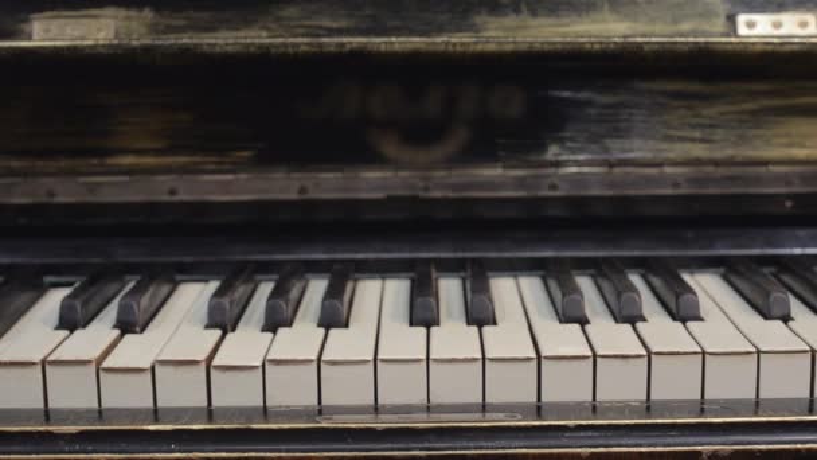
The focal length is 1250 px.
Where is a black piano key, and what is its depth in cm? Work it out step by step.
Pixel: (285, 297)
Endpoints: (270, 330), (300, 264)
Size in pixels = √((300 − 270)² + (330 − 264)²) = 72 px
True size ≈ 3.5 cm
Distance from the camera = focal length × true size ÷ size in pixels = 1250 × 3.5 ÷ 72 = 60.8 cm
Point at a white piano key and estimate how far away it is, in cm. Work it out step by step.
Pixel: (401, 349)
Endpoints: (395, 279), (403, 402)
Size in pixels = √((403 − 395)² + (402 − 279)²) = 123 px
True size ≈ 5.5 cm
Distance from the camera = focal length × true size ÷ size in pixels = 1250 × 5.5 ÷ 123 = 55.9 cm
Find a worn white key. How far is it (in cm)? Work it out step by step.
Pixel: (556, 347)
Endpoints: (528, 276), (578, 400)
Size in pixels = √((578 − 528)² + (400 − 276)²) = 134 px
True size ≈ 5.9 cm
Distance from the camera = focal length × true size ÷ size in pixels = 1250 × 5.9 ÷ 134 = 55.0 cm
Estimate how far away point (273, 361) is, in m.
0.551
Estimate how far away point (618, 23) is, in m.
0.641
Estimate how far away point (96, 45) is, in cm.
61.2
